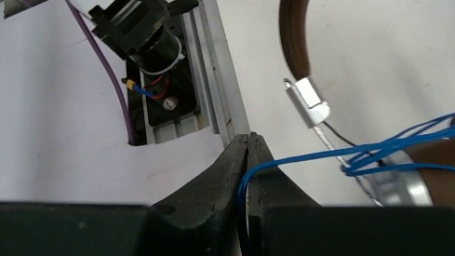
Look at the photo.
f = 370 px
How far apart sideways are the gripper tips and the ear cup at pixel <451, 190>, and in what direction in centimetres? It's 9.5 cm to the right.
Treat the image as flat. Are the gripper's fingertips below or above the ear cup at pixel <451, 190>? The gripper's fingertips appear above the ear cup at pixel <451, 190> in the image.
